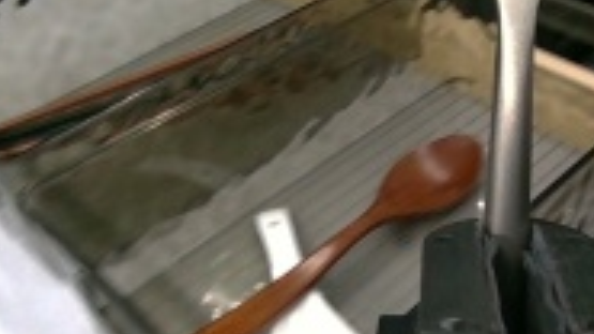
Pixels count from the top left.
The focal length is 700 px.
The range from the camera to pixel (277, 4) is 539 millimetres.
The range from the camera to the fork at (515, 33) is 85 millimetres.
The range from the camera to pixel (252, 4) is 543 millimetres.
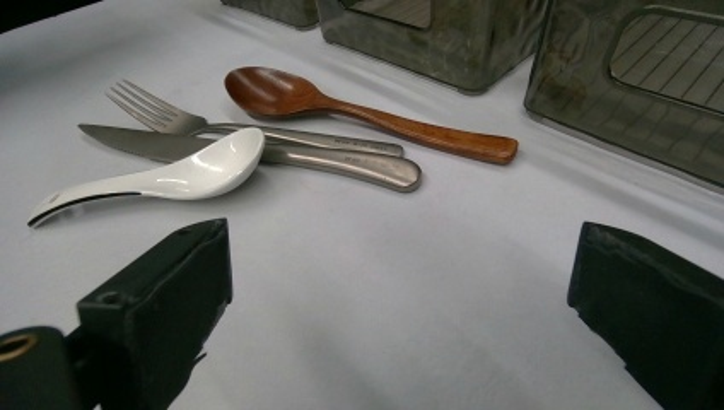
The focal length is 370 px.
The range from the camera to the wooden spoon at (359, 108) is 213 millimetres.
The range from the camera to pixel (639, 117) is 162 millimetres.
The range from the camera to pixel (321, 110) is 220 millimetres.
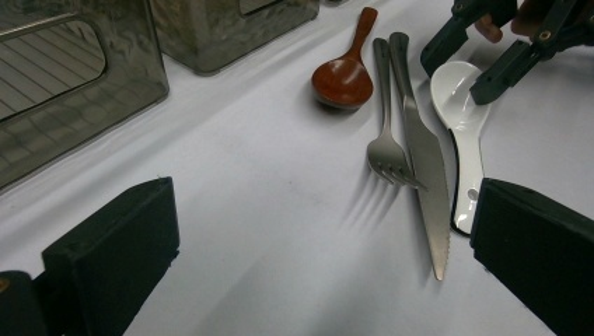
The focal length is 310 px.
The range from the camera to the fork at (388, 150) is 182 millimetres.
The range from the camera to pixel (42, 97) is 175 millimetres.
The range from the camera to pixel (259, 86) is 212 millimetres.
